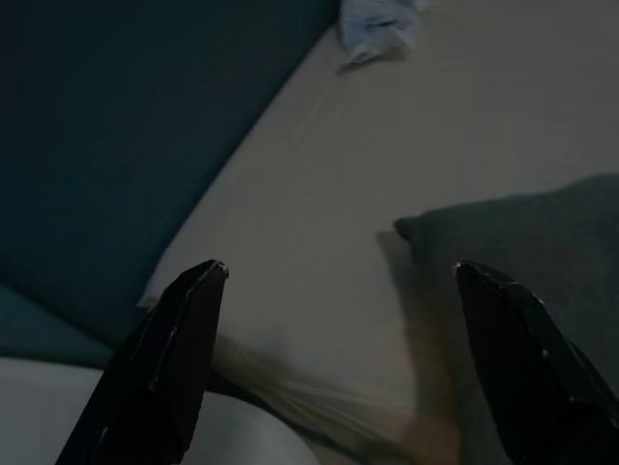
**How big is the depth gap between pixel (397, 339) and pixel (564, 282) in mm? A rough figure will do.**
118mm.

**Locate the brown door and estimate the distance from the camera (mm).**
I don't see a brown door.

**From the camera's point of view, is pixel (288, 158) or pixel (397, 223) farther away?**
Pixel (288, 158).

**Between the pillow located at (543, 252) and pixel (317, 295), how far is it in mm? A rough figure will do.**
241mm.

